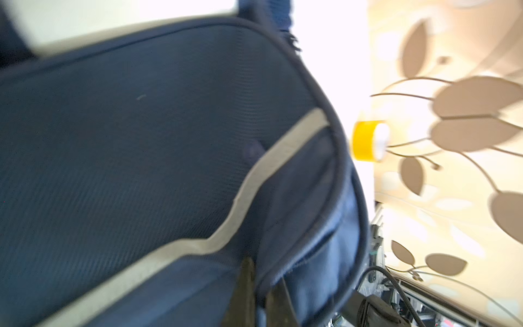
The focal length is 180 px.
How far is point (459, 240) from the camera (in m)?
0.481
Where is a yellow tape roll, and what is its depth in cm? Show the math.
Location: (371, 134)
Endpoints: (370, 121), (370, 161)
Apparent size = 161 − 121 = 40 px
Actual size ≈ 8.4 cm
Depth = focal length × actual size ÷ apparent size = 180 × 8.4 ÷ 40 = 37.8 cm
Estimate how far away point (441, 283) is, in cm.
55.6
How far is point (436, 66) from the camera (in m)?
0.391
